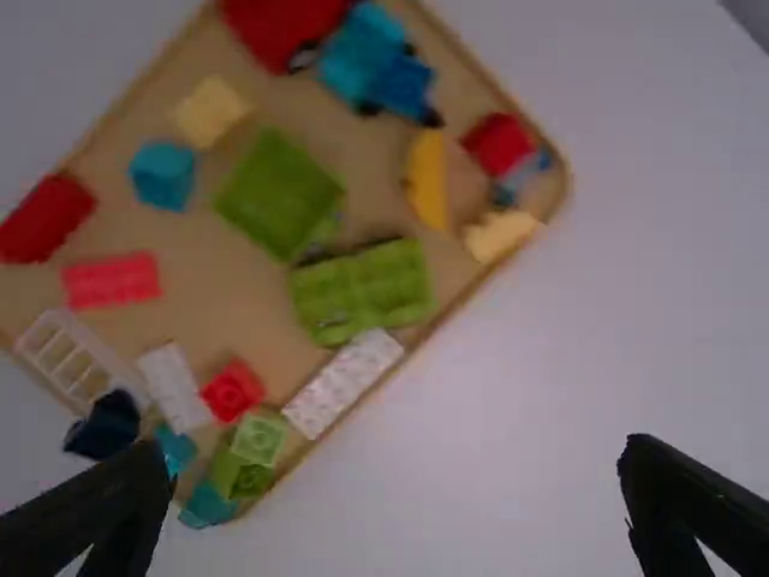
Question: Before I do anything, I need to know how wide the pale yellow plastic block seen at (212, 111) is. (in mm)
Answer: 43

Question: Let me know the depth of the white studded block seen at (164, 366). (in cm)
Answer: 33.8

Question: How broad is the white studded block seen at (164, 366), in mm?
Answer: 34

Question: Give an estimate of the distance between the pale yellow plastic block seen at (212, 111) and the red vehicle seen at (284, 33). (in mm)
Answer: 69

